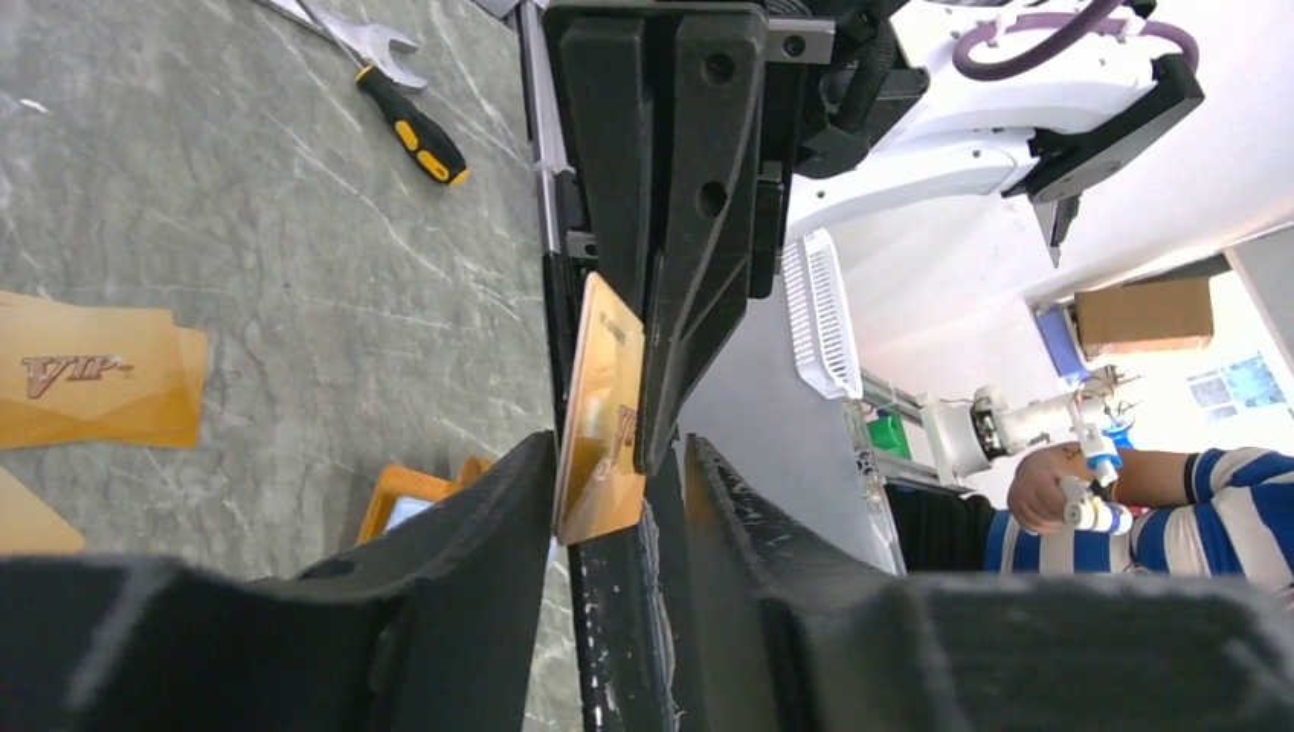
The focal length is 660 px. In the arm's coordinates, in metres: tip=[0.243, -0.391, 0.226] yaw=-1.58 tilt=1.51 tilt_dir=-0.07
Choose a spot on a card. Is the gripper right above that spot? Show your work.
Card: pixel (600, 481)
Spot straight below the gripper: (609, 451)
Error right in the picture ≈ 0.001 m
Error up in the picture ≈ -0.006 m
Picture right, in the arm's axes = (cos(yaw), sin(yaw)) = (cos(-1.58), sin(-1.58)) = (-0.009, -1.000)
Picture up, in the arm's axes = (-sin(yaw), cos(yaw)) = (1.000, -0.009)
Move = error right × picture right + error up × picture up = 0.001 × (-0.009, -1.000) + (-0.006) × (1.000, -0.009) = (-0.006, -0.001) m
New position = tip + move = (0.243, -0.391) + (-0.006, -0.001) = (0.237, -0.392) m
Length of the move = √((-0.006)² + (-0.001)²) = 0.006 m
Lined up (within 0.02 m)? 0.006 < 0.02, so yes
